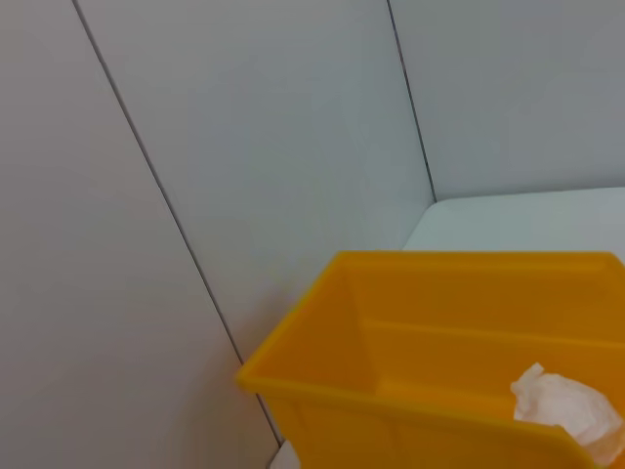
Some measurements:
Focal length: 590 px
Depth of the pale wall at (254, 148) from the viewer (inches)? 17.4 inches
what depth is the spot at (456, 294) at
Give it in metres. 0.390 metres
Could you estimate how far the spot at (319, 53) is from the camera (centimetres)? 52.5 centimetres
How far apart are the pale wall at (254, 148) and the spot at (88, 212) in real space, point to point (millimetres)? 153 millimetres
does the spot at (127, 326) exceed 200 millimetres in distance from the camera yep
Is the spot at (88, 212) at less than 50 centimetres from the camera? yep
